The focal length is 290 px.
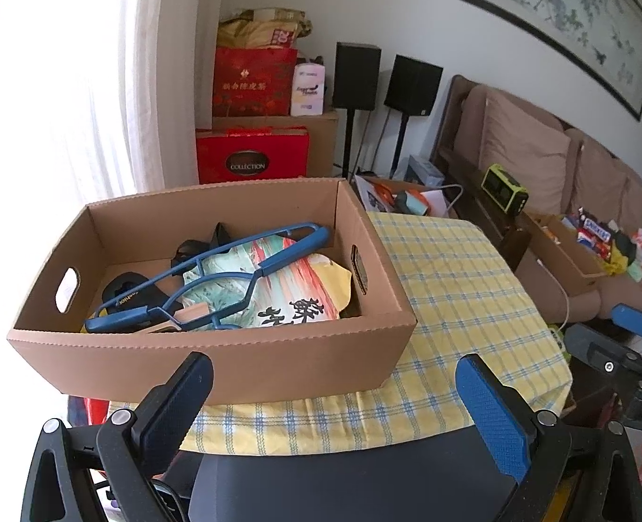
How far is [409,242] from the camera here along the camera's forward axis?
1.578 feet

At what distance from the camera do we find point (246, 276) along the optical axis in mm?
325

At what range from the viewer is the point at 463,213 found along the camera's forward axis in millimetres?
887

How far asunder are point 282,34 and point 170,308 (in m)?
0.74

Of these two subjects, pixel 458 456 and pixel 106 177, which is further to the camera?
pixel 106 177

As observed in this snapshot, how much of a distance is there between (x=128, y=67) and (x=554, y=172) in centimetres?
145.7

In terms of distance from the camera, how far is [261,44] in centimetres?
62.4

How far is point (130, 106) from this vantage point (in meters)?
0.32

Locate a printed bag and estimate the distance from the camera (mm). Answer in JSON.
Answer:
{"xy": [288, 293], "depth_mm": 326}

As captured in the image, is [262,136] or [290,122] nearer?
[262,136]

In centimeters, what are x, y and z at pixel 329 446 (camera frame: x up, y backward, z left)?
(-16.7, -22.4, -0.6)

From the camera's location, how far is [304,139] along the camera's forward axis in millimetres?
714

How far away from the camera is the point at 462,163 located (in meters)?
0.99

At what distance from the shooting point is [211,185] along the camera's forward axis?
0.35m

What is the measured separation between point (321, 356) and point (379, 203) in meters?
0.77

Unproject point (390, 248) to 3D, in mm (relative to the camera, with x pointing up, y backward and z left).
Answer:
(21, -465, -113)

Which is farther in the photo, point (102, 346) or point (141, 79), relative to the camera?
point (141, 79)

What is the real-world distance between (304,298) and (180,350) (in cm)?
16.6

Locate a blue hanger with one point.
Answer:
(246, 260)

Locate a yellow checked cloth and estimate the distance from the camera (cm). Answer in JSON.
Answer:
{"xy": [454, 298], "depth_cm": 38.6}

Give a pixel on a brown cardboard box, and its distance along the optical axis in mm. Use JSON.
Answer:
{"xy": [222, 359], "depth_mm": 192}
